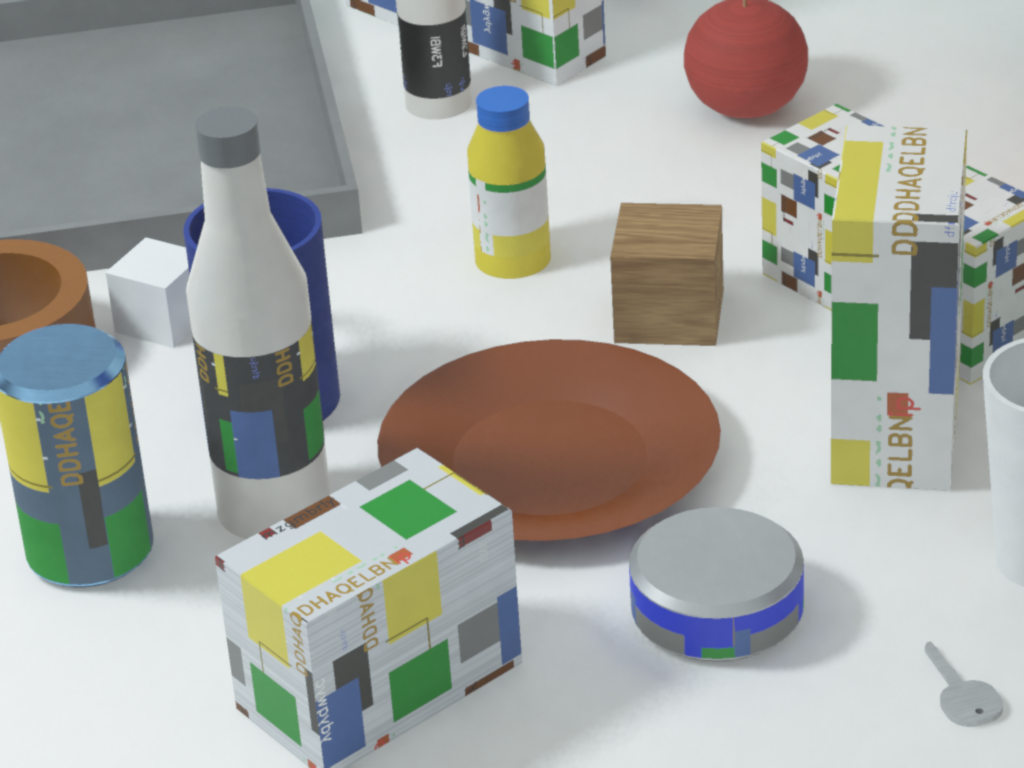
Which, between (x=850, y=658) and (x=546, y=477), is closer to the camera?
(x=850, y=658)

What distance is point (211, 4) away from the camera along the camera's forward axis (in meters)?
2.03

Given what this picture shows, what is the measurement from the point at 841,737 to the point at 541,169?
17.55 inches

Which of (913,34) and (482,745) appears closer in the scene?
(482,745)

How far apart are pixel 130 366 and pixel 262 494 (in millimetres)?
192

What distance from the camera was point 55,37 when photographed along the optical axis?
2017 millimetres

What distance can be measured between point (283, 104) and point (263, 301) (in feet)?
1.55

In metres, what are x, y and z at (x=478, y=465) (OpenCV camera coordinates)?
(-0.018, 0.043, 1.591)

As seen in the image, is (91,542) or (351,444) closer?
(91,542)

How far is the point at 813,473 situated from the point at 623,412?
4.42 inches

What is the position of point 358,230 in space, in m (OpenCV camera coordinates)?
(-0.091, -0.091, 1.794)

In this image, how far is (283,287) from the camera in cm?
148.0

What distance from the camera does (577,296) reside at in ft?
5.67

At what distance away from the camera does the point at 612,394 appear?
1631 mm

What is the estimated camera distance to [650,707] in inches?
56.32

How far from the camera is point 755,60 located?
1836 mm

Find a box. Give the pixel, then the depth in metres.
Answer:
(897, 306), 1.497 metres

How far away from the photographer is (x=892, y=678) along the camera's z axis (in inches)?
56.61
